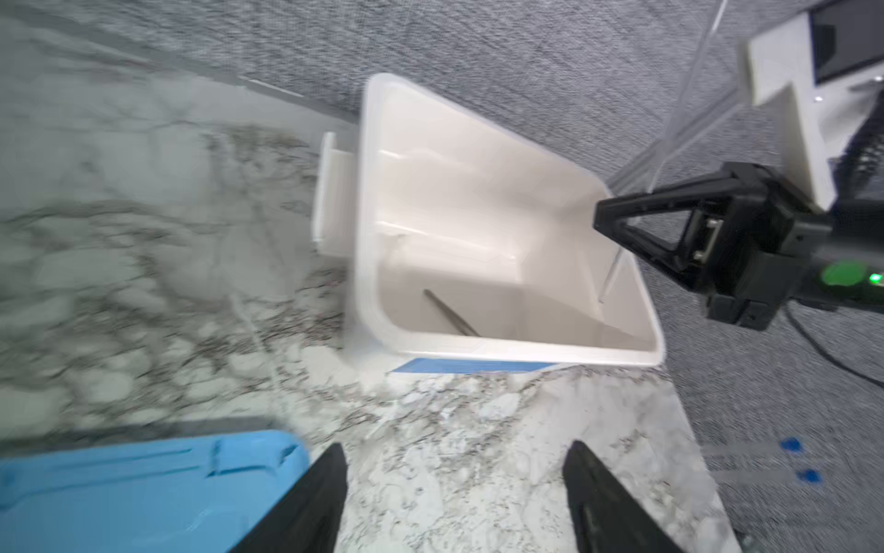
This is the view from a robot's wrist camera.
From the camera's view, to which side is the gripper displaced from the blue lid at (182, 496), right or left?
Right.
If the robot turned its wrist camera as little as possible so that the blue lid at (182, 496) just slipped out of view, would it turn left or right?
Right.
